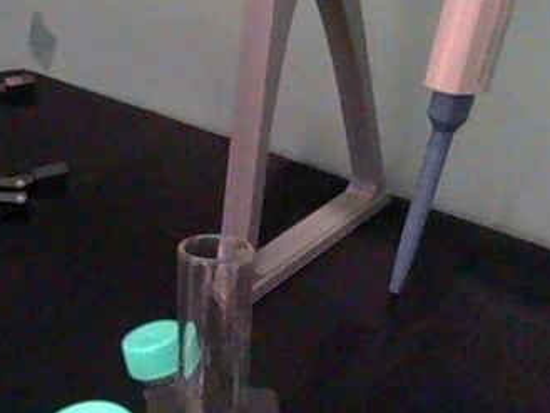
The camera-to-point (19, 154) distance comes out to 62 cm.
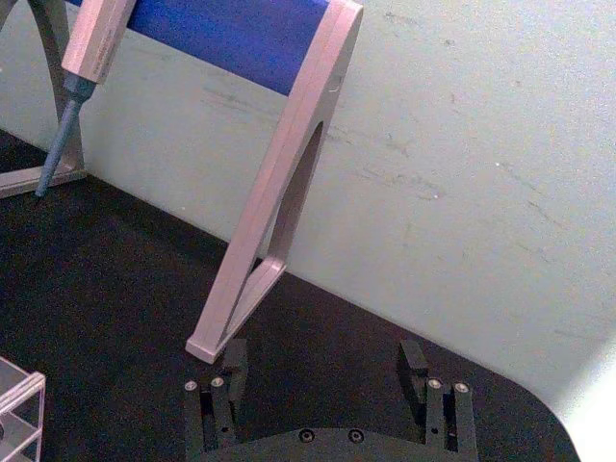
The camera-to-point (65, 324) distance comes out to 28 cm.
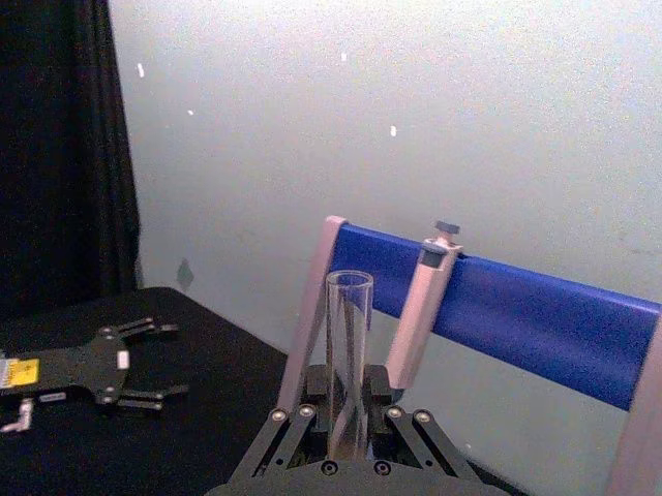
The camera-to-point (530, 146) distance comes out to 37 cm.
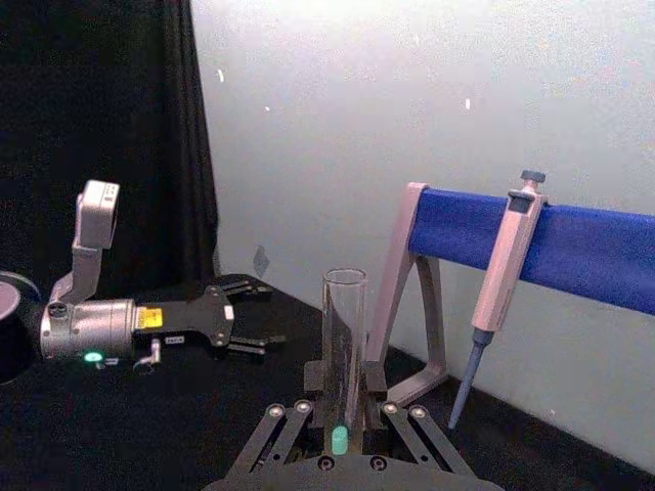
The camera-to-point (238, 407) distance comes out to 48 cm.
